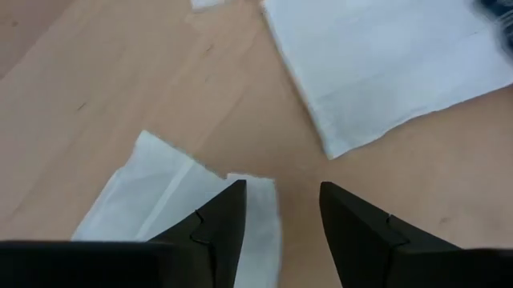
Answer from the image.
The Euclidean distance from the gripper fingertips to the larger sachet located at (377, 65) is 72 millimeters.
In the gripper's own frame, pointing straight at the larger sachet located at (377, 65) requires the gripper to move up.
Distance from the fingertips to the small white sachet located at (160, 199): 54 millimeters.
